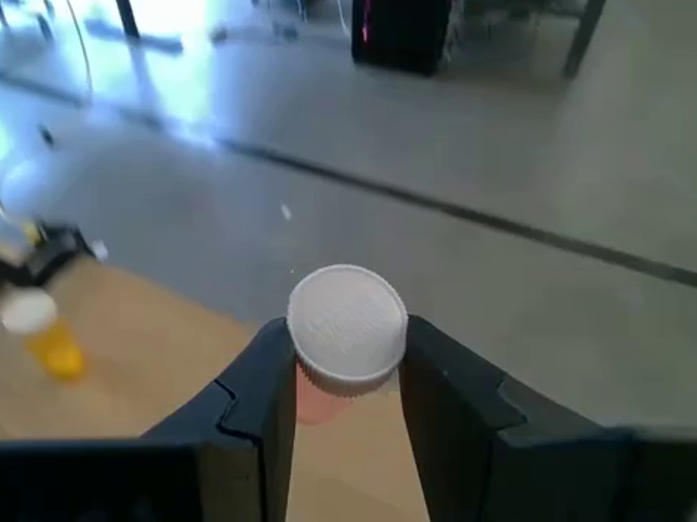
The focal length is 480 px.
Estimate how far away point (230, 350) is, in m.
0.312
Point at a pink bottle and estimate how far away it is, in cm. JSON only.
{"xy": [344, 344], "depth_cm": 9.4}
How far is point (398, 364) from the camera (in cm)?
9.4
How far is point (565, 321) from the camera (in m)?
1.515
